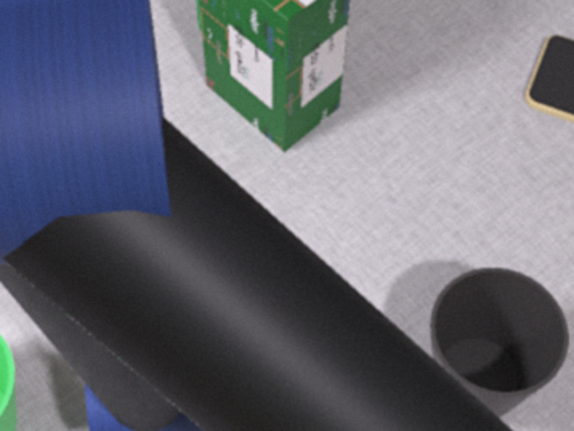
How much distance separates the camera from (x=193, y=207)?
229 millimetres

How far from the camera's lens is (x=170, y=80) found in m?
0.878

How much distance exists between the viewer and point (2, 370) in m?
0.717

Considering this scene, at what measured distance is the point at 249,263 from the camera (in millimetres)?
231

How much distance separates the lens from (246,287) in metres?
0.230

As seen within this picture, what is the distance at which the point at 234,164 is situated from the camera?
84.2cm

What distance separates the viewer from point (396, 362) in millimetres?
242

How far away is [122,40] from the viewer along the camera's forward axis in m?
0.215
